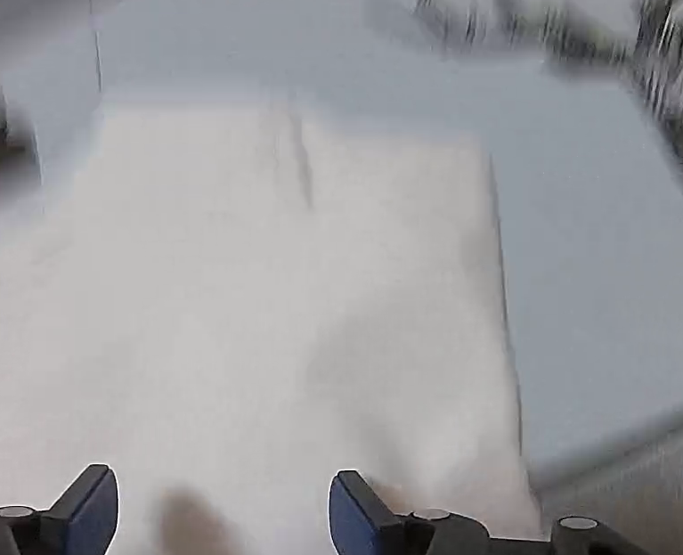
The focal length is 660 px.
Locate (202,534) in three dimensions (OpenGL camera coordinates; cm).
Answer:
(-4.1, -7.9, -19.3)

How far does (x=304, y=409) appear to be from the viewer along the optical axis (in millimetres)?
206

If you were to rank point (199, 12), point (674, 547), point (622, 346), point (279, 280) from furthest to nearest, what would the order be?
1. point (199, 12)
2. point (279, 280)
3. point (622, 346)
4. point (674, 547)

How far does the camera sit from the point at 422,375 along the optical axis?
0.666ft

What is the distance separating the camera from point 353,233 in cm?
23.1

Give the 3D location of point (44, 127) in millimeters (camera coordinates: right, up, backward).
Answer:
(-141, 75, -294)

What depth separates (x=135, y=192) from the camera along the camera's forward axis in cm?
26.1

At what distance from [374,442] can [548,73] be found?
0.155m

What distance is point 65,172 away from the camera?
0.276 m

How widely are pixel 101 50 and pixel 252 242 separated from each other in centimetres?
15.5

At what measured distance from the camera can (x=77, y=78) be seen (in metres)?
0.305

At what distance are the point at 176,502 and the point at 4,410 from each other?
0.276ft

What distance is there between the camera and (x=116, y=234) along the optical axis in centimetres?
25.4

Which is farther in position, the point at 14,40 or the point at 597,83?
the point at 14,40

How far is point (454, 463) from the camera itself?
0.619 feet

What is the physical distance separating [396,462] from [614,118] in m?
0.147

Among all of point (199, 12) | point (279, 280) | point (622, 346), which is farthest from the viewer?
point (199, 12)

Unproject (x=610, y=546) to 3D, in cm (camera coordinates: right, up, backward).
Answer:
(3.9, -3.6, -8.3)

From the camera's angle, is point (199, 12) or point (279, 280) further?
point (199, 12)

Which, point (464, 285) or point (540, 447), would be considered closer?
point (540, 447)

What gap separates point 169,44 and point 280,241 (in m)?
0.132

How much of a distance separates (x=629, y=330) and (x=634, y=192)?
0.051 metres

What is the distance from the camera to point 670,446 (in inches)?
6.96
